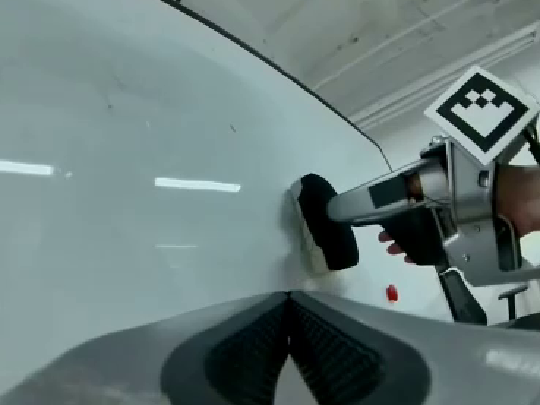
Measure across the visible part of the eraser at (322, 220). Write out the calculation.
Actual span ≈ 10.8 cm
Edge pixels: (307, 174), (339, 270)
Apparent span = sqrt((339 - 307)^2 + (270 - 174)^2) = 101 px
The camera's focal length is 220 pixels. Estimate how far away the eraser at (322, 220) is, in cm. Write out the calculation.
Distance = focal length * actual span / apparent span = 220 * 10.8 / 101 = 23.5 cm
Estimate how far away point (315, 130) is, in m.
0.44
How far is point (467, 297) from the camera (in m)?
1.21
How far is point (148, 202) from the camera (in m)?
0.14
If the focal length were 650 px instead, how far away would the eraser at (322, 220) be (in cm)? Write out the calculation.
Distance = focal length * actual span / apparent span = 650 * 10.8 / 101 = 69.5 cm
